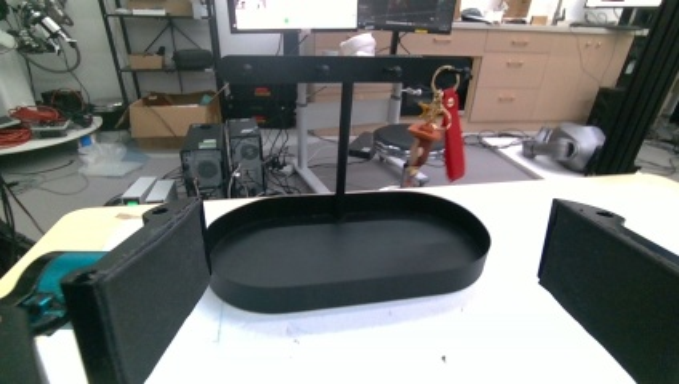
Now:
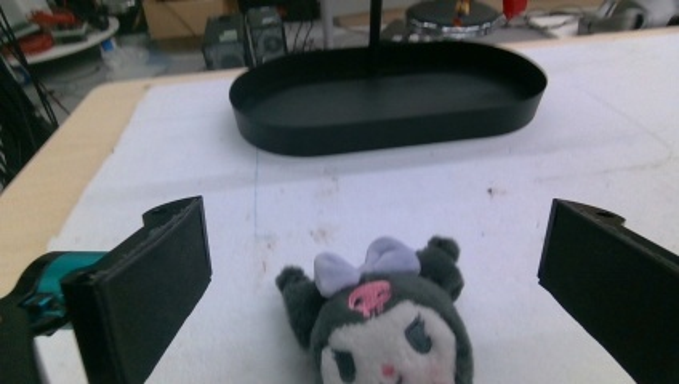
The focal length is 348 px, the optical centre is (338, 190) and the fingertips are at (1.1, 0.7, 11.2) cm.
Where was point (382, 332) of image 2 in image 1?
out of view
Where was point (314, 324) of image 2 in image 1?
out of view
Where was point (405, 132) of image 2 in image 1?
[366, 291]
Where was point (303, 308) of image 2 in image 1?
out of view
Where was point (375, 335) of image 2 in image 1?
out of view
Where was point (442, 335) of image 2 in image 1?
out of view
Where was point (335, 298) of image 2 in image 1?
out of view
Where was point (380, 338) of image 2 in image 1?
out of view
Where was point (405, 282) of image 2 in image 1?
out of view
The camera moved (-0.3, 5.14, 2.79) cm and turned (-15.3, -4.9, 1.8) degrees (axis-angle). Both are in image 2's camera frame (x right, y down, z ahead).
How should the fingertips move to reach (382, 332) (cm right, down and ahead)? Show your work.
Match in image 1: out of view, so can't triangulate
Depth by eye ≈ 12.3 cm
Right of the camera = (x - centre x) × depth / focal length = (382 - 338) × 12.3 / 348 = 1.6 cm
Down from the camera = (y - centre y) × depth / focal length = (332 - 190) × 12.3 / 348 = 5.0 cm
From the fingertips = (right, down, depth) - fingertips = (1.6, 5.0, 12.3) - (1.1, 0.7, 11.2) = (0.5, 4.3, 1.1) cm
Between the fingers? no
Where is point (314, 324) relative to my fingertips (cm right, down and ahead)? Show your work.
Match in image 1: out of view, so can't triangulate
Depth by eye ≈ 15.3 cm
Right of the camera = (x - centre x) × depth / focal length = (314 - 338) × 15.3 / 348 = -1.1 cm
Down from the camera = (y - centre y) × depth / focal length = (324 - 190) × 15.3 / 348 = 5.9 cm
From the fingertips = (right, down, depth) - fingertips = (-1.1, 5.9, 15.3) - (1.1, 0.7, 11.2) = (-2.2, 5.2, 4.1) cm
Between the fingers? no
